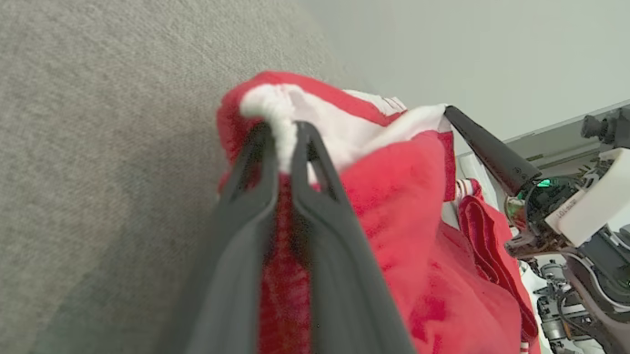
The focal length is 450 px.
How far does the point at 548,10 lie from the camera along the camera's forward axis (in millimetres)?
709

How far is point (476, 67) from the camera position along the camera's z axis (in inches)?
31.77

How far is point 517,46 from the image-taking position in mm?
765

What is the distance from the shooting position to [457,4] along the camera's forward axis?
0.716 metres

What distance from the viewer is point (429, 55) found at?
789mm

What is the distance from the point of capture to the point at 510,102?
853 millimetres
